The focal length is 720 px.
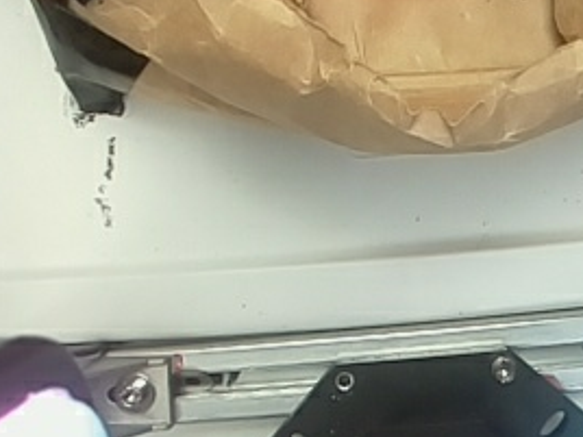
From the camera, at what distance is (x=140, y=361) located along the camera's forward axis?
0.298 m

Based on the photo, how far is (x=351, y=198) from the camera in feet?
0.947

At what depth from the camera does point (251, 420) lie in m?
0.300

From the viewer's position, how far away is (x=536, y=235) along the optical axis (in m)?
0.282

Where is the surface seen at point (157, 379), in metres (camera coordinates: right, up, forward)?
(-0.053, -0.064, 0.295)

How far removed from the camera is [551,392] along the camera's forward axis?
0.851 ft

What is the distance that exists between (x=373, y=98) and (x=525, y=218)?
145mm

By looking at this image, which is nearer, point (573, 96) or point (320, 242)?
point (573, 96)

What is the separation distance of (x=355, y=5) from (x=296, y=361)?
0.145 meters

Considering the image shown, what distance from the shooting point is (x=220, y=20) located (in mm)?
167

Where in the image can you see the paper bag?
(394,88)

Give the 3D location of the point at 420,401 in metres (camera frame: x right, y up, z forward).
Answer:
(0.047, -0.067, 0.267)

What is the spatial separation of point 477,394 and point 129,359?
0.451ft

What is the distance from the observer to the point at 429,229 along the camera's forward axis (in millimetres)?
286

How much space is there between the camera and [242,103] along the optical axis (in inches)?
7.27

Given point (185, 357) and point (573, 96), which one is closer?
point (573, 96)

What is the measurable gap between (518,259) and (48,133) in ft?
0.651
